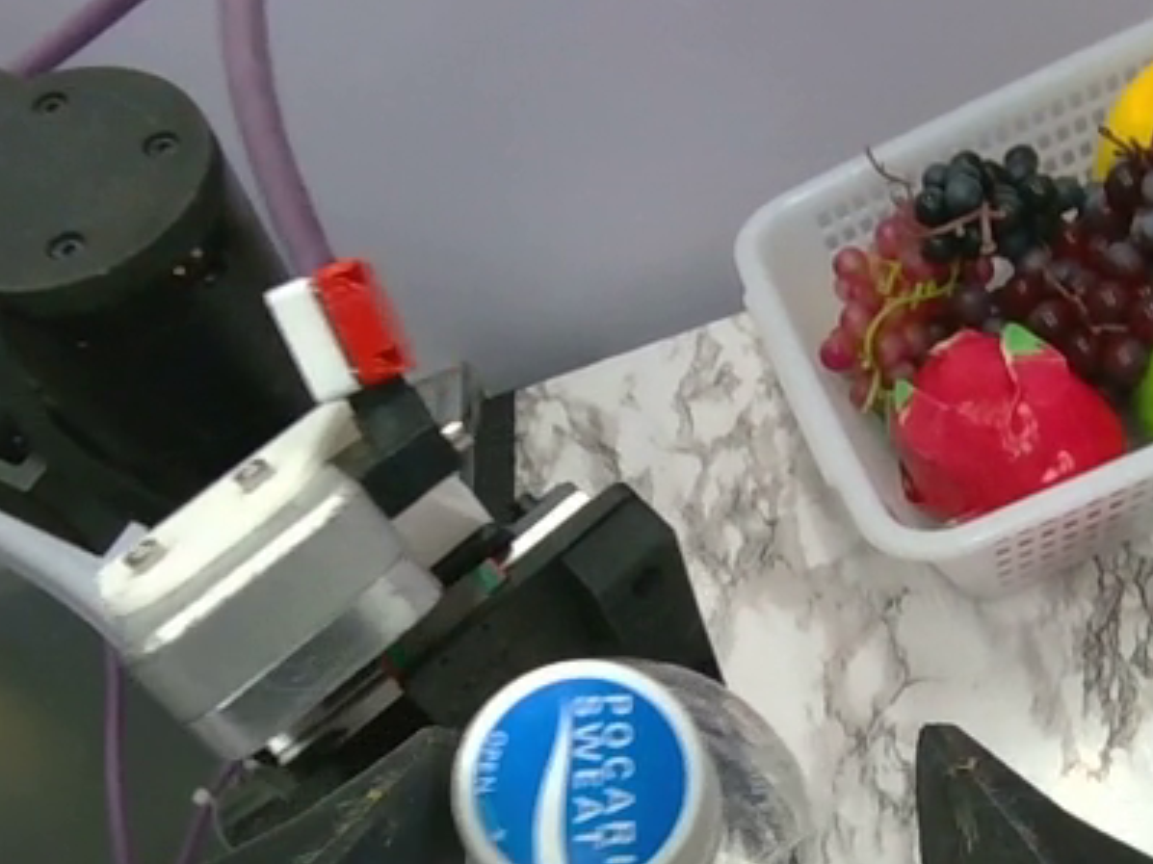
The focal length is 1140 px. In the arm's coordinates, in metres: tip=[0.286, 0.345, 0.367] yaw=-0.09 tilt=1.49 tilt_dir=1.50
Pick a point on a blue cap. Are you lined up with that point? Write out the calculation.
Blue cap: pixel (585, 798)
Spot straight below the gripper: (689, 754)
Error right in the picture ≈ -0.004 m
Error up in the picture ≈ -0.016 m
Picture right, in the arm's axes = (cos(yaw), sin(yaw)) = (cos(-0.09), sin(-0.09)) = (0.996, -0.090)
Picture up, in the arm's axes = (-sin(yaw), cos(yaw)) = (0.090, 0.996)
Move = error right * picture right + error up * picture up = -0.004 * (0.996, -0.090) + (-0.016) * (0.090, 0.996) = (-0.005, -0.016) m
Goal = tip + move = (0.286, 0.345) + (-0.005, -0.016) = (0.281, 0.329) m
Distance to move = sqrt((-0.005)^2 + (-0.016)^2) = 0.017 m
Lined up (within 0.02 m)? 0.017 < 0.02, so yes
